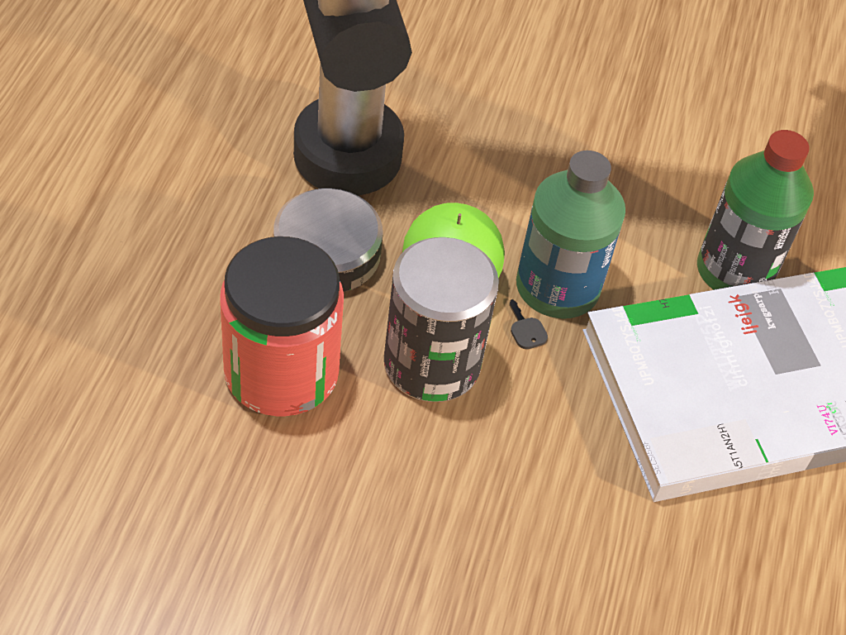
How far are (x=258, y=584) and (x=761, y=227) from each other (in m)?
0.455

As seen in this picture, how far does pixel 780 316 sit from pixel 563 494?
0.768 ft

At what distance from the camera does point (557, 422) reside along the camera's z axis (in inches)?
40.70

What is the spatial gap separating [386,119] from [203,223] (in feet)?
0.572

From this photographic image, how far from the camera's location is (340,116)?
1097 millimetres

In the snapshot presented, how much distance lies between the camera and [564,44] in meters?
1.279

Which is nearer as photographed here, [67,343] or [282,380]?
[282,380]

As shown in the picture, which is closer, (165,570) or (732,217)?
(165,570)

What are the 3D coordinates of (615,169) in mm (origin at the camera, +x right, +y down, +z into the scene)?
(165, -127, 1191)

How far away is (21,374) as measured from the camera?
3.339ft

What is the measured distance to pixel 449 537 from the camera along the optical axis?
970 millimetres

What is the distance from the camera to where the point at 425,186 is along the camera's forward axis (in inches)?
45.69

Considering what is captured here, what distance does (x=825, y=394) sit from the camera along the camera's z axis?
1041mm

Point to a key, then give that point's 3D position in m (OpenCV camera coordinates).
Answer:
(527, 329), at (0.081, 0.009, 1.078)

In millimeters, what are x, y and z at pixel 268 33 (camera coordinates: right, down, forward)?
(-139, -256, 1253)

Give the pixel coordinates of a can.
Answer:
(439,318)

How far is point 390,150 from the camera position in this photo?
44.64 inches

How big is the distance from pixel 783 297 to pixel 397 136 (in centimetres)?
33.5

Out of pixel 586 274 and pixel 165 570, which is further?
pixel 586 274
